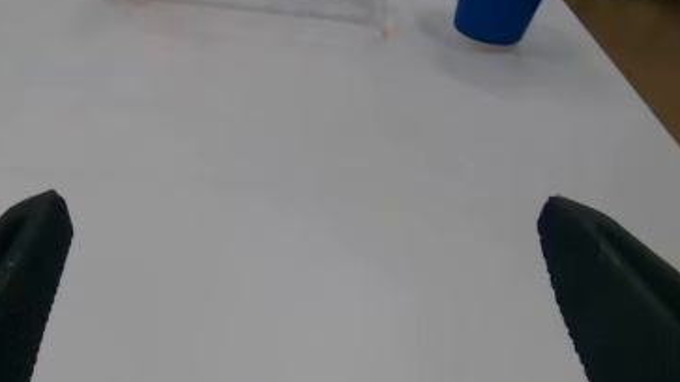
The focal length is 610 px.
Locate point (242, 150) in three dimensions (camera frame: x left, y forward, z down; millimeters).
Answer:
(60, 372, -24)

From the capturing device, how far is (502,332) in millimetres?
297

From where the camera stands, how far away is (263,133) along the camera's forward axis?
0.390 meters

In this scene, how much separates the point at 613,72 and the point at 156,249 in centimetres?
42.1

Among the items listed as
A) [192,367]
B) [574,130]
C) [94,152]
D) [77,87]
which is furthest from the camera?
[574,130]

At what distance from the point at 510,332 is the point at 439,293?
38 mm

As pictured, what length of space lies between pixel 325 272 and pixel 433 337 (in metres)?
0.061

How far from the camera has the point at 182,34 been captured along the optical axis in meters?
0.473

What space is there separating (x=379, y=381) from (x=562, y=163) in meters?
0.227

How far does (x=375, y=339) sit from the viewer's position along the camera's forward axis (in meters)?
0.279

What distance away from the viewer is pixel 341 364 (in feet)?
0.867

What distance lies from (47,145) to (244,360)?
0.187 metres

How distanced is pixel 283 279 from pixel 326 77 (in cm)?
20.7

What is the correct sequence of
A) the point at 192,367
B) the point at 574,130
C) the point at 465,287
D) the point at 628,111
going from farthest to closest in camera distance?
the point at 628,111 → the point at 574,130 → the point at 465,287 → the point at 192,367

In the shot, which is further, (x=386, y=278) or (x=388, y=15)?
(x=388, y=15)

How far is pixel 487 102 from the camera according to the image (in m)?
0.471

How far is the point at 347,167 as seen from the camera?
0.377 metres

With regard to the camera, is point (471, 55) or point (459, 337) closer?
point (459, 337)

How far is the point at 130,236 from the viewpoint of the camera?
0.298 meters

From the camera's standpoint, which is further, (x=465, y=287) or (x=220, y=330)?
(x=465, y=287)

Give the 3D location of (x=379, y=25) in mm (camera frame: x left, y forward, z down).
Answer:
(-31, 540, -140)

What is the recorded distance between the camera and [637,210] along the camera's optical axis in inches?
15.60

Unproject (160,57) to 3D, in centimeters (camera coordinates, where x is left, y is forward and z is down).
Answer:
(13.3, 44.2, -9.8)
